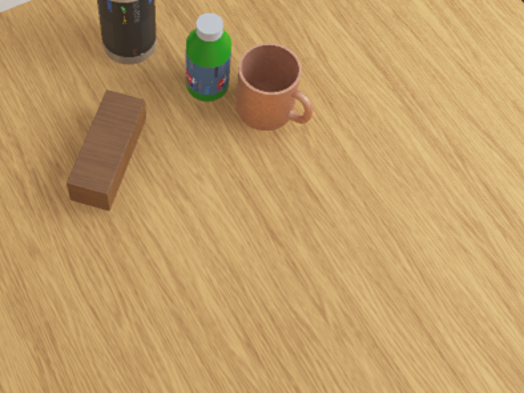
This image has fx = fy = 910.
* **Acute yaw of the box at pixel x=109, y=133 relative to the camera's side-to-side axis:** 75 degrees
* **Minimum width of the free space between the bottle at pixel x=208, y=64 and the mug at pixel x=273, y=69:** 1.4 centimetres
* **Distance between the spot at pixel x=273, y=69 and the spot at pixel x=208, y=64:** 9.5 centimetres
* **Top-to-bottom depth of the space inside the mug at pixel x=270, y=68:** 7.1 centimetres
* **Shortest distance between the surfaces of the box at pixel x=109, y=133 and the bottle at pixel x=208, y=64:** 6.4 centimetres
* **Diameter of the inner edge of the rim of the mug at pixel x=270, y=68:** 6.6 centimetres
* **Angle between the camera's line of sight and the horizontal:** 62 degrees
